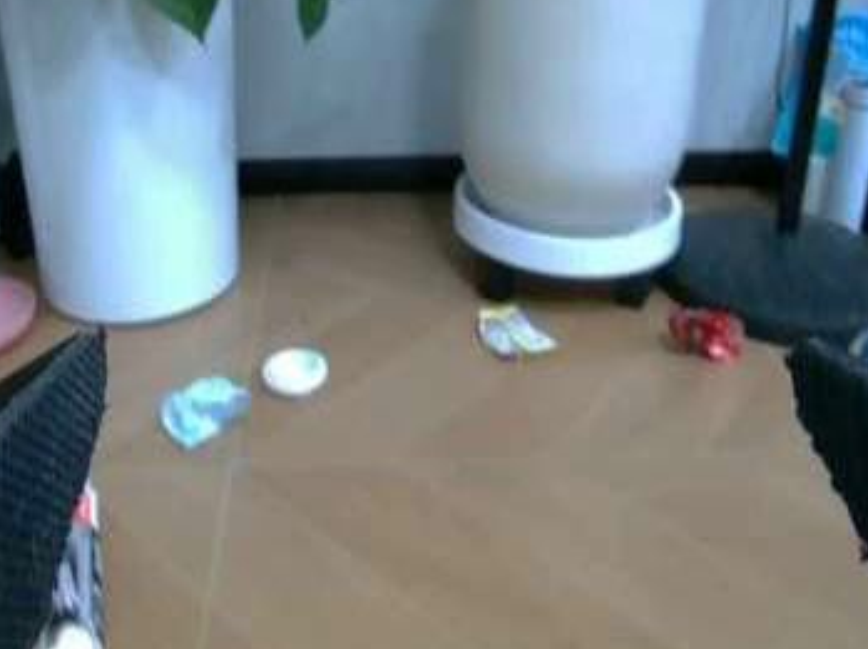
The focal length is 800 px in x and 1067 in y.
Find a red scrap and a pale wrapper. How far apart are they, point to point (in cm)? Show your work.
Red scrap: at (705, 331), depth ≈ 120.2 cm
Pale wrapper: at (516, 331), depth ≈ 126.6 cm
Difference across the image ≈ 27.3 cm
Depth difference = 126.6 − 120.2 = 6.4 cm
Distance = √(difference across the image² + depth difference²) = √(27.3² + 6.4²) = 28.0 cm
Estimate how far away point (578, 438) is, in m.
1.06
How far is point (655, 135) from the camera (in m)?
1.24
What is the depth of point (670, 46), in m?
1.20
